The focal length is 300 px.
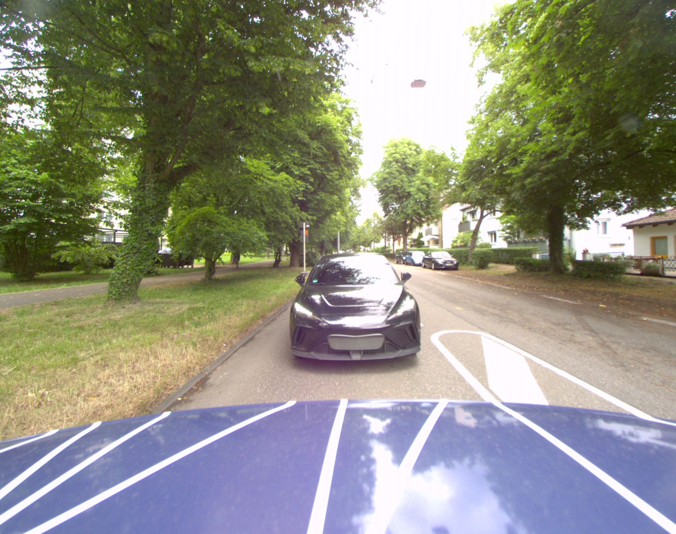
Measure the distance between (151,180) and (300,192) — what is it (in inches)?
442

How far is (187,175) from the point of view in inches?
264

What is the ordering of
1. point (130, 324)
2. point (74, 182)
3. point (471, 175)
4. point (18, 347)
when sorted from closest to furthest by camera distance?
point (18, 347)
point (130, 324)
point (74, 182)
point (471, 175)

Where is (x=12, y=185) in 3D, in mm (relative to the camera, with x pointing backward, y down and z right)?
(-10721, -2927, -11586)

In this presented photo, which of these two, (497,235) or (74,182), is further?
(497,235)

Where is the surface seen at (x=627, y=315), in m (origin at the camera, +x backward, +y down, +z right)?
(-6.91, 1.14, 6.88)

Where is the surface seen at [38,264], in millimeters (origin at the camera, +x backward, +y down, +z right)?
(-14028, -148, -13788)

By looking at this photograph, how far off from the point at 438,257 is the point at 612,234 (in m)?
12.1

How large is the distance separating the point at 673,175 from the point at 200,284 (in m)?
18.2

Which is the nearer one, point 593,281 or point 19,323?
point 19,323

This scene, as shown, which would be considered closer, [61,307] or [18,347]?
[18,347]

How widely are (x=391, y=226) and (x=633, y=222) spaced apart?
3269cm

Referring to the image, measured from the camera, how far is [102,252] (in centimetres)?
1687

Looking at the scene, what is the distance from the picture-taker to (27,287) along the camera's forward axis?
12.1 metres

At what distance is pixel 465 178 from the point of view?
13.4 meters

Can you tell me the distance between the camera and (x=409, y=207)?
36.1m

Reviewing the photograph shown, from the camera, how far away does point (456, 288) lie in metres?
12.1

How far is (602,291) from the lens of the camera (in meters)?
10.4

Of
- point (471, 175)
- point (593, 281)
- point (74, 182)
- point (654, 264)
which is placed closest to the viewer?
point (74, 182)

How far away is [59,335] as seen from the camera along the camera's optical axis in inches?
207

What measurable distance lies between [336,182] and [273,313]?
11672 mm

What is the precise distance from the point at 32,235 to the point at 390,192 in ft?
107

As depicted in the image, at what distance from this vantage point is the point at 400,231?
43.7m
